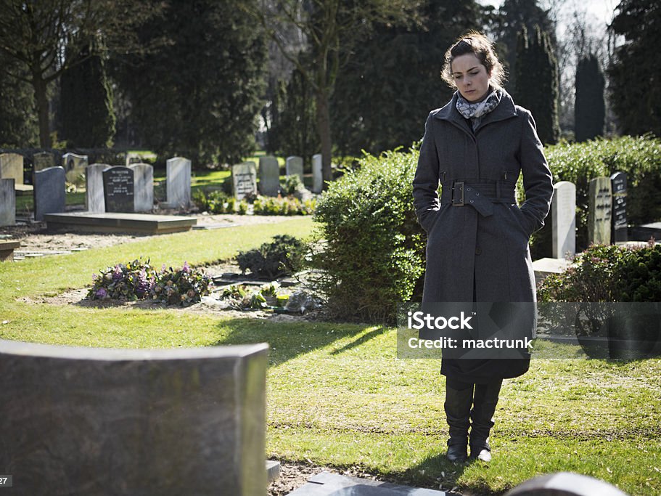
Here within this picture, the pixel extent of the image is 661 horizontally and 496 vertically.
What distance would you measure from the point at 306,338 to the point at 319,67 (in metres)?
20.0

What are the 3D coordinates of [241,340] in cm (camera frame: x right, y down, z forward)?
(-78, 81, 657)

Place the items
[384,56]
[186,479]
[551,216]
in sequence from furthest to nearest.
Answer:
1. [384,56]
2. [551,216]
3. [186,479]

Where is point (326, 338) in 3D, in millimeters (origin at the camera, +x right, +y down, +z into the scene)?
(-32, 800, 6641)

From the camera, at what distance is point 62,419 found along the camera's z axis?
1886 mm

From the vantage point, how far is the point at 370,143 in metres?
33.1

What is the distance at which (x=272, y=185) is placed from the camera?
2135cm

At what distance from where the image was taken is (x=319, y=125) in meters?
27.1

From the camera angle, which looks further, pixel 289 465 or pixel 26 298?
pixel 26 298

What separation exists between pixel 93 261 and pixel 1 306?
286 cm

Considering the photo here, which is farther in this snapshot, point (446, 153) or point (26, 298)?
point (26, 298)

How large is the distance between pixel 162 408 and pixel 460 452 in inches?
89.9

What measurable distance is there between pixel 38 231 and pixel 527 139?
1262cm

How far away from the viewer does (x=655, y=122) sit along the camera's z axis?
23.6 m

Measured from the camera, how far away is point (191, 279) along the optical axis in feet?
26.9

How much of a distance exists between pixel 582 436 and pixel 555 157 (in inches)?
342

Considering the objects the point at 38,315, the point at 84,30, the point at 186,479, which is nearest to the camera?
the point at 186,479

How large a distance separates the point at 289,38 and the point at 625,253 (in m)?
46.1

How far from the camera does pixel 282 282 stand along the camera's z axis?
9503mm

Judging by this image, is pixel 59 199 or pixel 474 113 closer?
pixel 474 113

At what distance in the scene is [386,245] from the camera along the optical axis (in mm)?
7118

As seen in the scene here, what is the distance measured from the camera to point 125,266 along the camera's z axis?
8.61 m

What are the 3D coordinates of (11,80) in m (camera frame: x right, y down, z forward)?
(-15.21, -7.97, 35.53)
